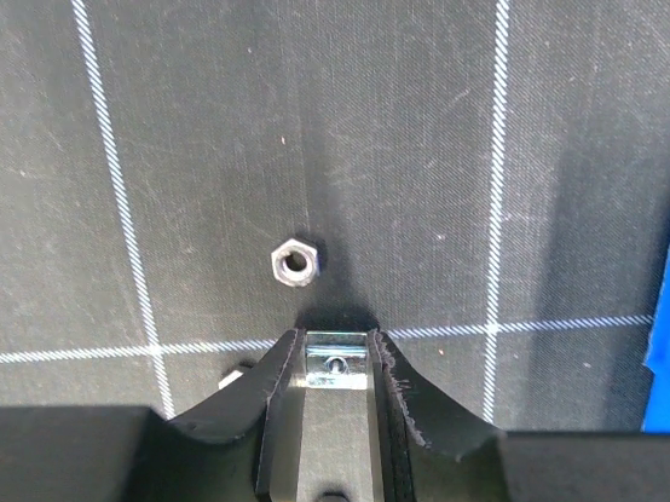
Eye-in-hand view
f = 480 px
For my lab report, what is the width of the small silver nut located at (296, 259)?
Close to 1.3 cm.

